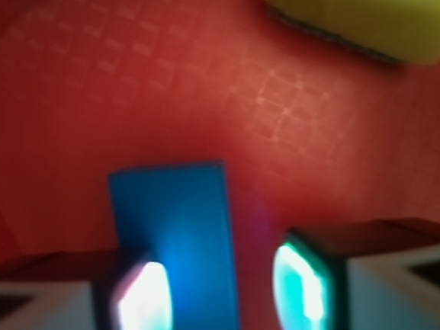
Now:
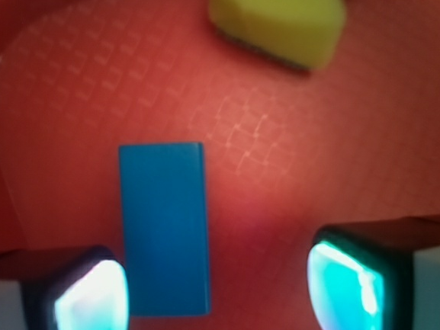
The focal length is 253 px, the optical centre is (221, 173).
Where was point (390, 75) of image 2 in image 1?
out of view
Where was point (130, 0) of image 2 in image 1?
out of view
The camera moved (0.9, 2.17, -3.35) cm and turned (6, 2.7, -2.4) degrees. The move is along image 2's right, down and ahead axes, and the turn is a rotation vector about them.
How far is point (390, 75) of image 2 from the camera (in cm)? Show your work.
Match in image 1: out of view, so can't triangulate
Estimated depth ≈ 10.2 cm
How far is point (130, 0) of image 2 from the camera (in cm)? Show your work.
Match in image 1: out of view, so can't triangulate
Estimated depth ≈ 9.3 cm
